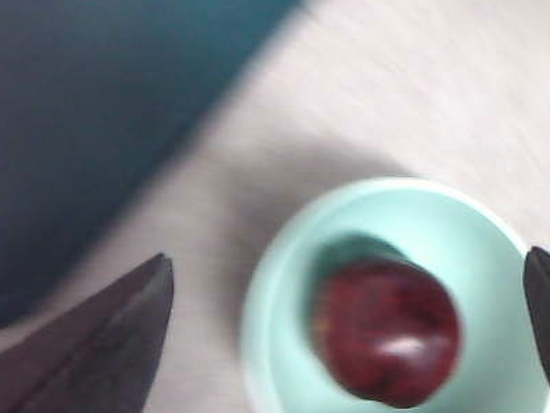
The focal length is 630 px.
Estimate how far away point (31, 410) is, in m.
0.077
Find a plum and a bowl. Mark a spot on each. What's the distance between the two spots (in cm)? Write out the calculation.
Plum: pixel (385, 331), depth ≈ 23.6 cm
Bowl: pixel (486, 248), depth ≈ 26.9 cm
Gap across the image ≈ 5.1 cm
Depth gap = 26.9 - 23.6 = 3.3 cm
Distance = √(gap across the image² + depth gap²) = √(5.1² + 3.3²) = 6.1 cm
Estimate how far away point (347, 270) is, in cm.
25.6
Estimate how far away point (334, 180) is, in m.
0.306
